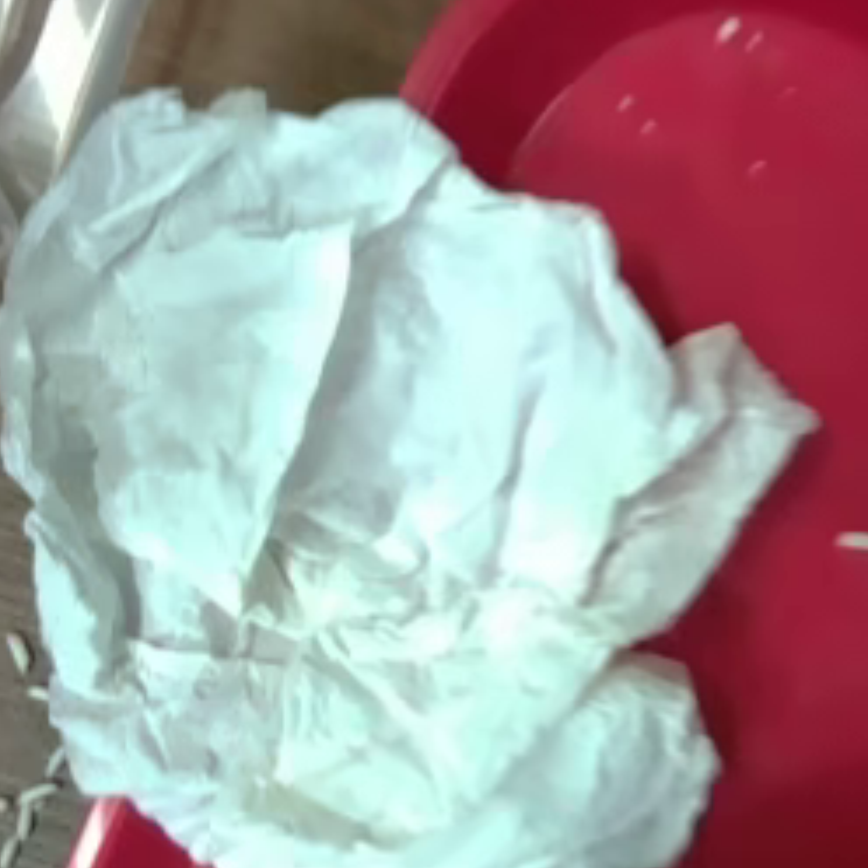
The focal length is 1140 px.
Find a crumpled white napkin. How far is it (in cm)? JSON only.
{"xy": [362, 516], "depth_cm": 14.3}
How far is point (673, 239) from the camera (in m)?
0.156
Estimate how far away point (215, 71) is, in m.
0.154
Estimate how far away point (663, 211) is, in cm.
15.5
